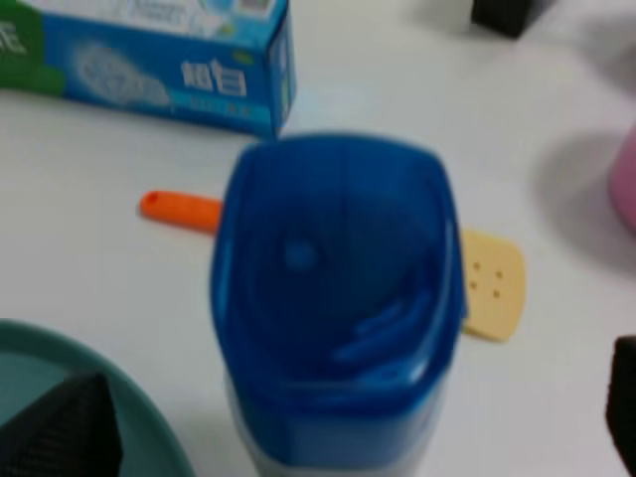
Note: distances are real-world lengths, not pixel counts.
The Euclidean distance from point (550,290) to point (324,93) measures 163 millimeters.
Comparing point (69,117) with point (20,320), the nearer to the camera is point (20,320).
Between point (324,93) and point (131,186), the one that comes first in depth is point (131,186).
